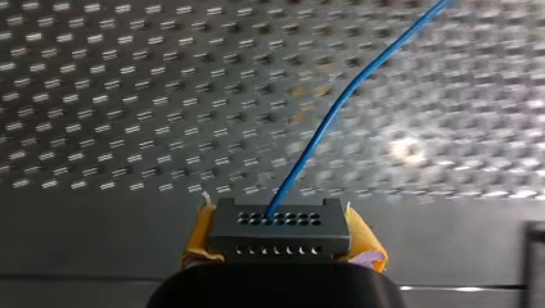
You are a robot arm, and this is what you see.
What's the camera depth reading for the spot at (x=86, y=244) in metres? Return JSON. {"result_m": 0.275}
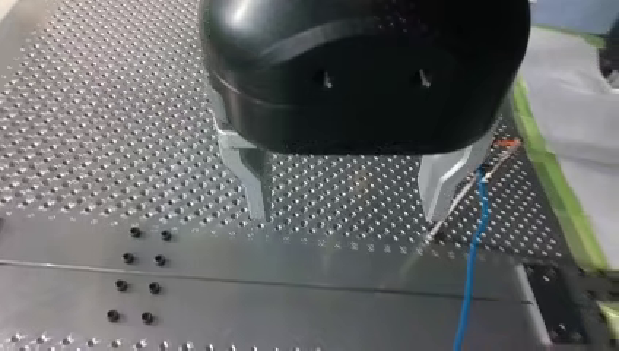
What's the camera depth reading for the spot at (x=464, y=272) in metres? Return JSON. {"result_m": 0.519}
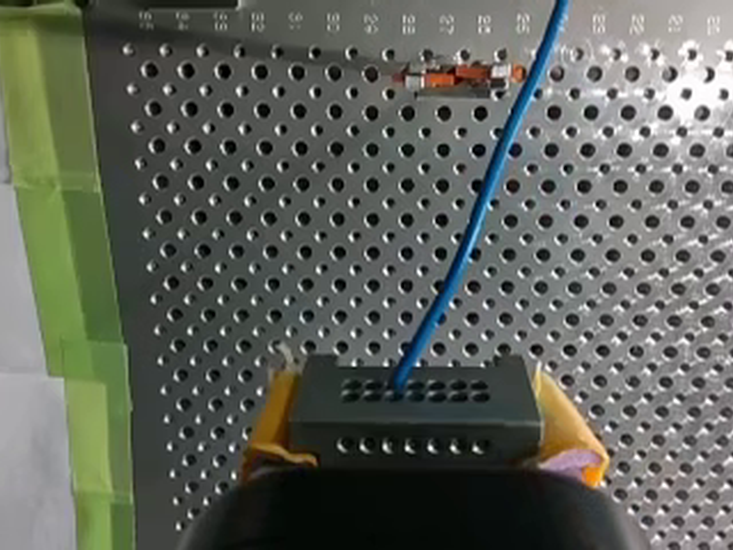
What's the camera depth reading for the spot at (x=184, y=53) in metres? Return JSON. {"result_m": 0.382}
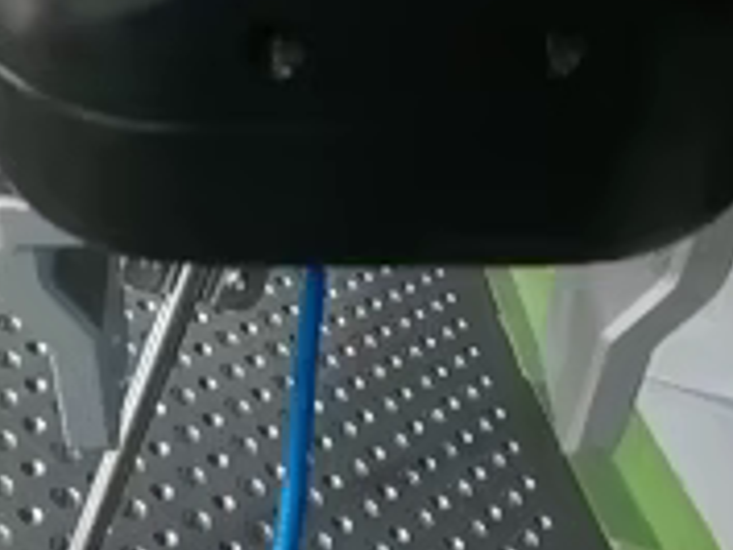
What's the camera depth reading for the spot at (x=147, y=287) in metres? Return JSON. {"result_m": 0.460}
